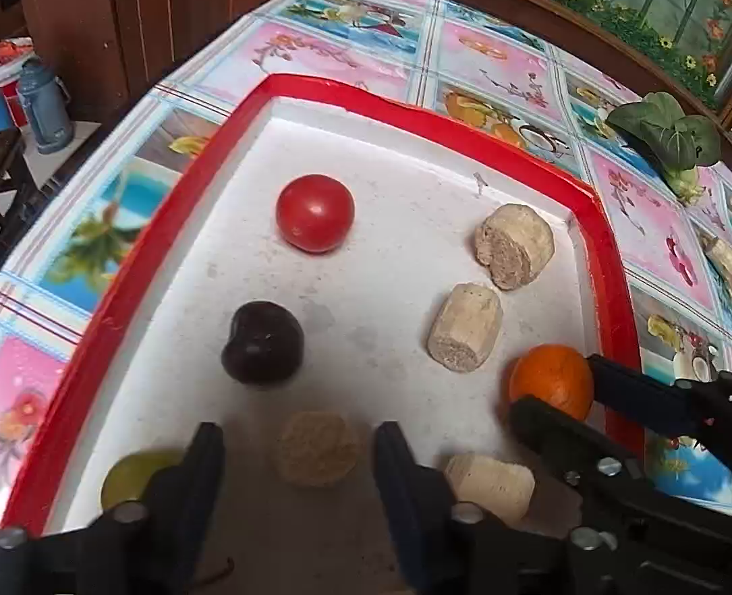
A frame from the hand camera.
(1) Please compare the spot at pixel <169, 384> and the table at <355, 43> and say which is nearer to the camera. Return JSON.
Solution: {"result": "spot at pixel <169, 384>"}
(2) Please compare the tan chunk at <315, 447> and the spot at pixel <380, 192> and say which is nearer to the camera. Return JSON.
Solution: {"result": "tan chunk at <315, 447>"}
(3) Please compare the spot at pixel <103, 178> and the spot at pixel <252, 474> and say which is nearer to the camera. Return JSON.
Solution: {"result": "spot at pixel <252, 474>"}
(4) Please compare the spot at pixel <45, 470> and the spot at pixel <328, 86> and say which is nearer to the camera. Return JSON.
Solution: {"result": "spot at pixel <45, 470>"}
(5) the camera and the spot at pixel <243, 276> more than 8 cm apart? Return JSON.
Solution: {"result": true}
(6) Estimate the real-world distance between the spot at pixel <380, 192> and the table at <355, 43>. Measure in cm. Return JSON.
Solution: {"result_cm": 18}
